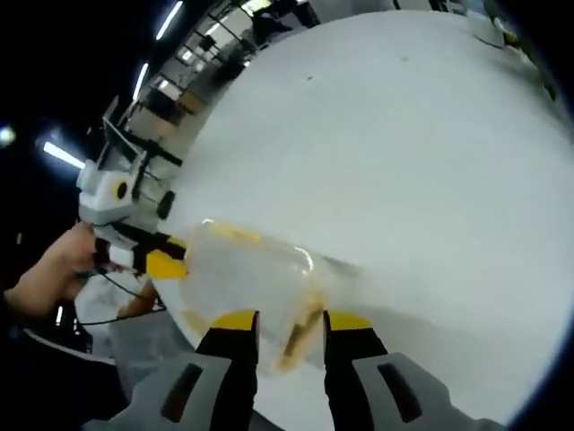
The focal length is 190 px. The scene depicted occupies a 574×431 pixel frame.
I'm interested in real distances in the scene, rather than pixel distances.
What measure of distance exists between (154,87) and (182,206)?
18.206ft

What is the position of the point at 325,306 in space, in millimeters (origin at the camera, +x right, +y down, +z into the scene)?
(35, 86, 175)

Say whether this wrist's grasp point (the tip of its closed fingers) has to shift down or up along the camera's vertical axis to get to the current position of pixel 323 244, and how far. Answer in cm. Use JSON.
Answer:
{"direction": "up", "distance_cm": 3.0}

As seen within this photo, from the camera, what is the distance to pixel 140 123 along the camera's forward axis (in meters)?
3.421

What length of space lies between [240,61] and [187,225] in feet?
15.568

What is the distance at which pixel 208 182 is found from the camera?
40.2 centimetres

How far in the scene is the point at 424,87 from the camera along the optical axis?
0.175 meters

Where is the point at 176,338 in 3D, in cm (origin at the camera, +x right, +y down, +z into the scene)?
(-24.0, 24.8, 29.1)

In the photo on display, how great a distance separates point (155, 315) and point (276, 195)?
16.04 inches

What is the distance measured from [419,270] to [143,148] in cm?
94.1

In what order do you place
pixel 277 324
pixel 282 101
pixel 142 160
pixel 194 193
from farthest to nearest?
1. pixel 142 160
2. pixel 194 193
3. pixel 282 101
4. pixel 277 324

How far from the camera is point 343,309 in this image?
164mm

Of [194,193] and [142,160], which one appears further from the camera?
[142,160]

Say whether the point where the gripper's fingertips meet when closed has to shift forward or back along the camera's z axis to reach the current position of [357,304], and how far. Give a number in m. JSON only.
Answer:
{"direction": "forward", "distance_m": 0.031}

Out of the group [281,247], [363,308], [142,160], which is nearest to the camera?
[363,308]

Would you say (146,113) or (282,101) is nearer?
(282,101)

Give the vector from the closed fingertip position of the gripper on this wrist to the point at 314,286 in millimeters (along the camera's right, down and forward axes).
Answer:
(14, 13, 61)

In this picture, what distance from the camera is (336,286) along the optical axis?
176mm

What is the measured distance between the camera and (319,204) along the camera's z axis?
0.218m

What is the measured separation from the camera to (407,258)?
0.480ft

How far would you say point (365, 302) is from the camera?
6.10 inches

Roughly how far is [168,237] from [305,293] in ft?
0.649

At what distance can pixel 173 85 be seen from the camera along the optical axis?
3.361m

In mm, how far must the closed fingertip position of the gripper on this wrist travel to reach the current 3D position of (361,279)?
68

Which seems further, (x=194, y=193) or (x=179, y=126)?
(x=179, y=126)

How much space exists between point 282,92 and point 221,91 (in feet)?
14.133

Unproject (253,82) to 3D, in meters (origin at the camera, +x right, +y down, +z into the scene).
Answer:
(-0.129, -0.486, 0.528)
